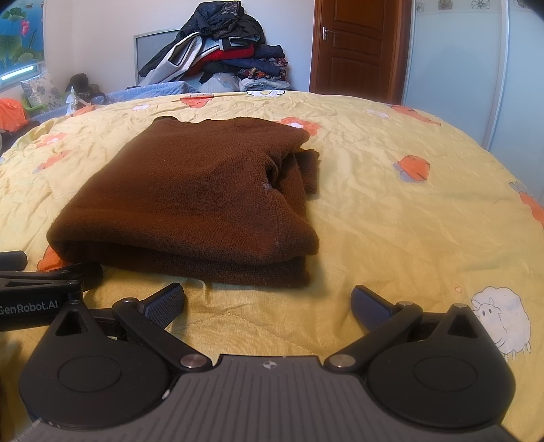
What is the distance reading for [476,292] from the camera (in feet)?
0.474

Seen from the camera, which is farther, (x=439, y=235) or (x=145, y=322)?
(x=439, y=235)

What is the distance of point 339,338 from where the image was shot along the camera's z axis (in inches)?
5.07

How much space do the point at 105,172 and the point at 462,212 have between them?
0.378 metres

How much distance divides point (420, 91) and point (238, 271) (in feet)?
4.973

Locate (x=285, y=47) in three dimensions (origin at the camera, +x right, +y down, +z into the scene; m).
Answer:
(0.155, -1.814, 2.061)

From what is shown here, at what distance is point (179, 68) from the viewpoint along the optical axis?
1555 millimetres

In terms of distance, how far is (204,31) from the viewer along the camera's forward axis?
59.49 inches

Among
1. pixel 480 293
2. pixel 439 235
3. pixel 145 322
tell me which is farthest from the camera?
pixel 439 235

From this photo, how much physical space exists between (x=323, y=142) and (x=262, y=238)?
25.0cm

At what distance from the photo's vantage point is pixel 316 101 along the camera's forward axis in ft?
1.925

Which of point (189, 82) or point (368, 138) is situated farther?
point (189, 82)

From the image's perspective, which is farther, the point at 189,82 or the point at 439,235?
the point at 189,82

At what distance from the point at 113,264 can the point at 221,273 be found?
0.085 m

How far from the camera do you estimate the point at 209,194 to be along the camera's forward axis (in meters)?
0.173

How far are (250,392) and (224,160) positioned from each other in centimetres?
17.0

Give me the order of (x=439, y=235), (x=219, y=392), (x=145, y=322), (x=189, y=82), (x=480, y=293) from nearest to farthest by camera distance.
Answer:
(x=219, y=392) < (x=145, y=322) < (x=480, y=293) < (x=439, y=235) < (x=189, y=82)

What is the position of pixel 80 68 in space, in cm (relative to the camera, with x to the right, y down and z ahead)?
(-227.4, -193.2, 192.2)

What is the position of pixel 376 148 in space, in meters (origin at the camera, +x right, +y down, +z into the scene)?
(0.158, -0.120, 0.342)

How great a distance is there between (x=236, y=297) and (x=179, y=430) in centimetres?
11.5

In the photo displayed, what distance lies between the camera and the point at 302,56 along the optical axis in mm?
2124

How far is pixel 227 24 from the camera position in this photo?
5.066ft

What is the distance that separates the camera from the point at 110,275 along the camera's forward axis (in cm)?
15.7
